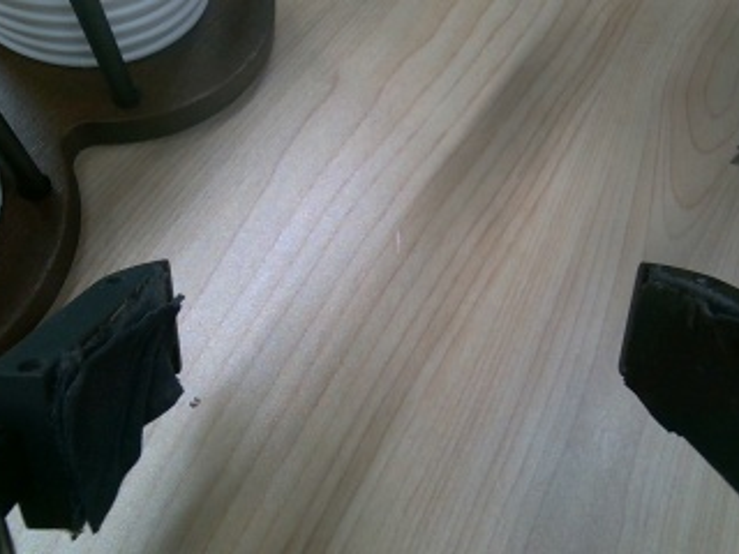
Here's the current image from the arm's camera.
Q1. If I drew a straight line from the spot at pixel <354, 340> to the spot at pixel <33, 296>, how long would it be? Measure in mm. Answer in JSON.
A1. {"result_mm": 84}

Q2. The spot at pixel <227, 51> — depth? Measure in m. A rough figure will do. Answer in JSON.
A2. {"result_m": 0.16}

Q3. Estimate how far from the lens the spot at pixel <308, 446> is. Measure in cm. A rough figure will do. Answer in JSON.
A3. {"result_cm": 13}

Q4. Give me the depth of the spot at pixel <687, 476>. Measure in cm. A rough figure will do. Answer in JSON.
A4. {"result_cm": 14}

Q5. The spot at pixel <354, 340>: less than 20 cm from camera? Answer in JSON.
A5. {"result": true}

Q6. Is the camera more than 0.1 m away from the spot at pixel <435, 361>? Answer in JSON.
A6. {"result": true}

